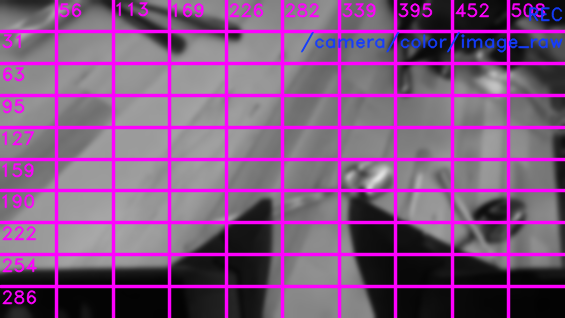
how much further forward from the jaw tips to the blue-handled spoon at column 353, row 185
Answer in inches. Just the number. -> 5.8
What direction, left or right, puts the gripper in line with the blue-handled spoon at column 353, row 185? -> right
